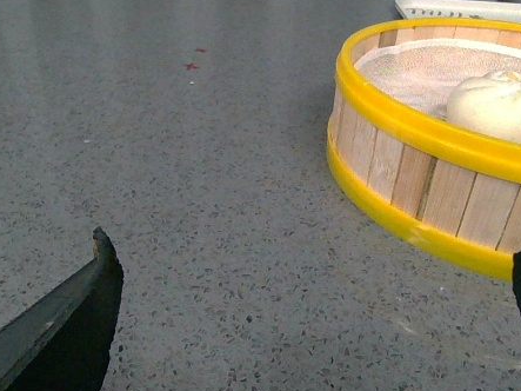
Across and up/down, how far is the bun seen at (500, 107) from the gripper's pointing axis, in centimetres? right: 11.6 centimetres, down: 2.9 centimetres
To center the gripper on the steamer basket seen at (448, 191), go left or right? right
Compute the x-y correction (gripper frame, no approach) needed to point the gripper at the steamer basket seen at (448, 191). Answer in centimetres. right: 7.1 centimetres, down: 4.5 centimetres
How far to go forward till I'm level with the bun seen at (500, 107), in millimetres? approximately 158 millimetres
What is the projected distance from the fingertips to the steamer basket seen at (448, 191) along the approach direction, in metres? approximately 0.100 metres
